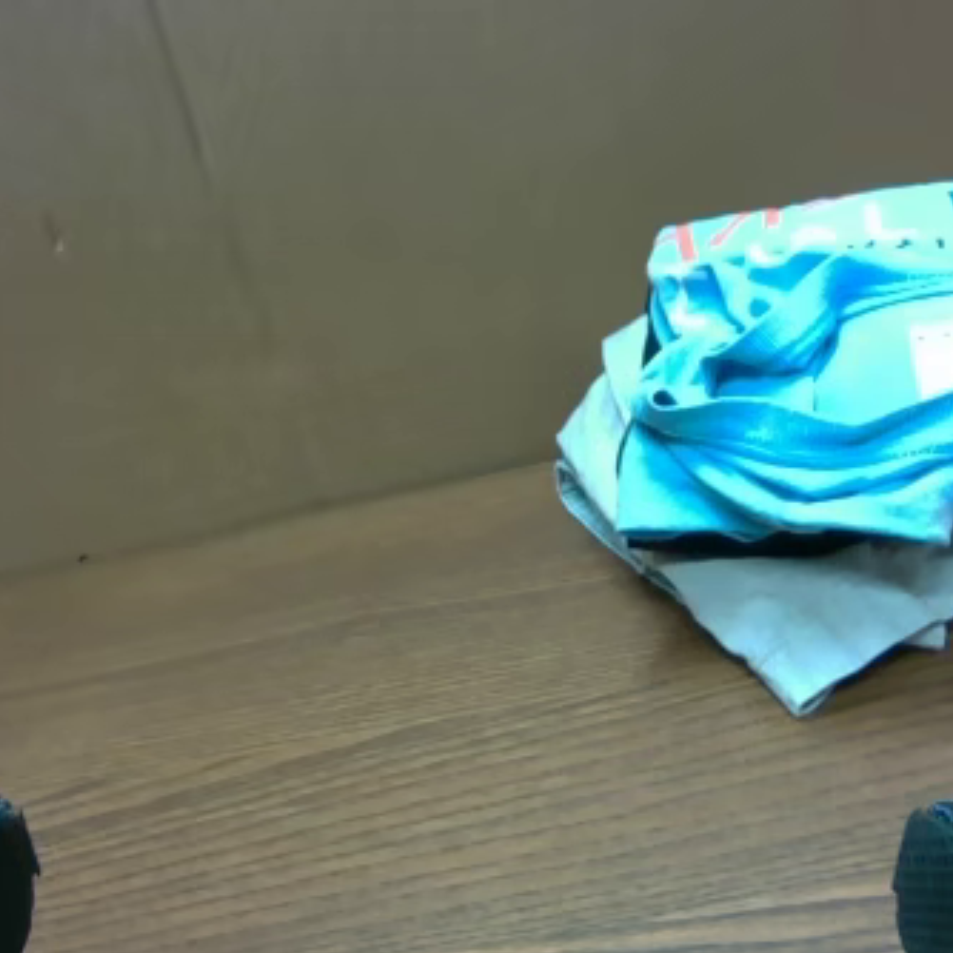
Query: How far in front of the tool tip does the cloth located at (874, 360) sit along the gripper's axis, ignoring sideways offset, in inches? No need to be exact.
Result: 10 inches.
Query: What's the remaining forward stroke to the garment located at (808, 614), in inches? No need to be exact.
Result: 10 inches.
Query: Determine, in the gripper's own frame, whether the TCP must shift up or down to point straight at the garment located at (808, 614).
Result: Down.
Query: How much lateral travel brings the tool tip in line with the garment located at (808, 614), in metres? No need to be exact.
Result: Right by 0.14 metres.
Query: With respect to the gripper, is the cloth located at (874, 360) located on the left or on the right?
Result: Right.
